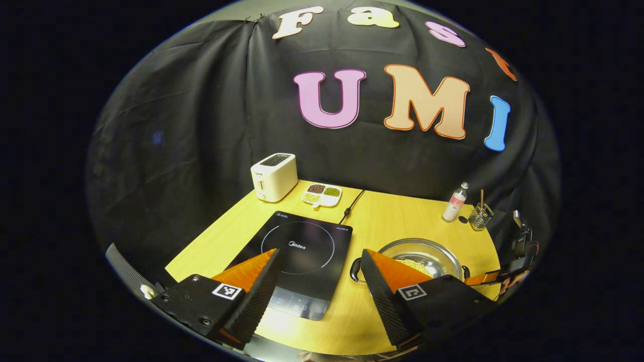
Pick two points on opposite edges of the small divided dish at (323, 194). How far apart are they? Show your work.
True span ≈ 15.7 cm
Edge pixels: (302, 195), (340, 195)
Apparent span = 340 - 302 = 38 px
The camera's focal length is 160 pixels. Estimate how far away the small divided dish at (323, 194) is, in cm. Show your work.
Depth = focal length * true span / apparent span = 160 * 15.7 / 38 = 66.1 cm
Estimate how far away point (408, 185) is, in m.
0.621
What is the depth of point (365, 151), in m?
0.617
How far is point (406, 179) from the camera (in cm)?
61.2
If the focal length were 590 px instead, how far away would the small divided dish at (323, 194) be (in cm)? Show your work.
Depth = focal length * true span / apparent span = 590 * 15.7 / 38 = 243.8 cm
